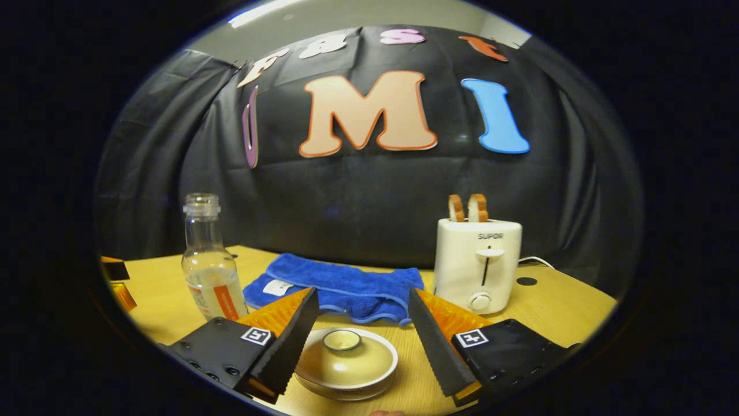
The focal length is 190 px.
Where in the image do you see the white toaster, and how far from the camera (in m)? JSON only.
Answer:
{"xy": [477, 263], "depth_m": 0.212}

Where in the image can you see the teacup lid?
(345, 359)

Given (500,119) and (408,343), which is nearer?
(408,343)

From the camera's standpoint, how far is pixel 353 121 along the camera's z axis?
0.44 m

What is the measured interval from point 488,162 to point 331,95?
501mm

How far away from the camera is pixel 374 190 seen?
1.527 ft

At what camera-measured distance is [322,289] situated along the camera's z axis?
0.29 m

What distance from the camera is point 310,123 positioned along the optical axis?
46.2cm

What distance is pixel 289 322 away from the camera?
80mm

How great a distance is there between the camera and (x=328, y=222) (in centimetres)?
51.0

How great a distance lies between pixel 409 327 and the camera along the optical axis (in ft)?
0.73

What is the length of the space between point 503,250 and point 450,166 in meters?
0.29

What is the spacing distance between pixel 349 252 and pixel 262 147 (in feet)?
1.64

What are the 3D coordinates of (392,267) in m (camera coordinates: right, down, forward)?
(0.063, 0.175, 0.497)

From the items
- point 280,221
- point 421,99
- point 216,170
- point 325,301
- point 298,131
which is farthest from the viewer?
point 216,170

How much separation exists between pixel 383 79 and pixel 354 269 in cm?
60.4

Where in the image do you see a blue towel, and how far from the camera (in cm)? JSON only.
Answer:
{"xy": [340, 286], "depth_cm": 29.6}

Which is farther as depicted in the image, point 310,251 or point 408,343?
point 310,251

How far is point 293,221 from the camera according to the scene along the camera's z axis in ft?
1.76

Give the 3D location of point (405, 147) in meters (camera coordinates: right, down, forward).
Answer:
(0.089, -0.191, 0.431)
